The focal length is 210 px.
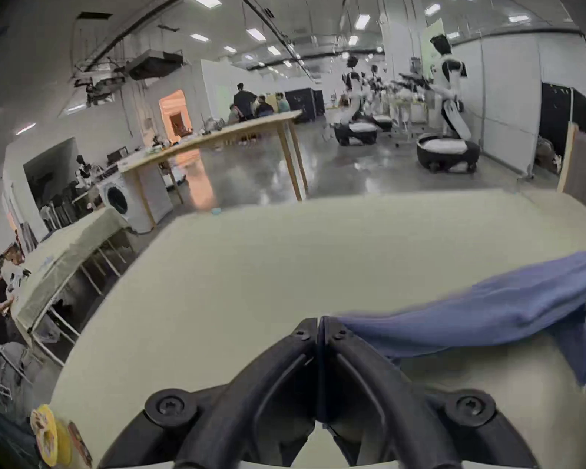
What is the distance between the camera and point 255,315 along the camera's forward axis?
0.407 m

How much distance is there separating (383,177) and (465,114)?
2.149 meters

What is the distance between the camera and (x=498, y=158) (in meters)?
1.745

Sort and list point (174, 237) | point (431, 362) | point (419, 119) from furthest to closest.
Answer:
point (419, 119), point (174, 237), point (431, 362)

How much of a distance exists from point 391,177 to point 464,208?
1583 mm

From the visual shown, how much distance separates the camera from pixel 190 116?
218.72 inches

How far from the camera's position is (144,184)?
190.4cm

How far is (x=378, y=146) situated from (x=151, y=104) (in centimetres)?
734.9

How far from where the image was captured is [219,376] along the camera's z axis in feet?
0.996

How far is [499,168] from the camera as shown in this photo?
1.650 meters

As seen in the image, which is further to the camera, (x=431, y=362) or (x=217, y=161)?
(x=217, y=161)

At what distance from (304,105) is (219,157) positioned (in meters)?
3.663

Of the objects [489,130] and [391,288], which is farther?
[489,130]

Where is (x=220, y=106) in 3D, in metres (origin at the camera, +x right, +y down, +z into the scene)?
(-2.478, -4.133, 5.863)

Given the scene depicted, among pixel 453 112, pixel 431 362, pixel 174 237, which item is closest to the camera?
pixel 431 362

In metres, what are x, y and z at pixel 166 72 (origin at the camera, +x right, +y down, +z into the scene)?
(-4.093, -4.887, 4.501)

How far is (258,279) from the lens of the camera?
494 millimetres

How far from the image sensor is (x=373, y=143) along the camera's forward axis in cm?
311.4

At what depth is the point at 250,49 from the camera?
17.789ft

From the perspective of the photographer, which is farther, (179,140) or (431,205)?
(179,140)

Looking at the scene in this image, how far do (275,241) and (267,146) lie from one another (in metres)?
4.664

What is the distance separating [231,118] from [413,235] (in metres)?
6.007

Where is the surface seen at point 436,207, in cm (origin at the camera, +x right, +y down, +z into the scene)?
(46.8, -8.7, 57.8)
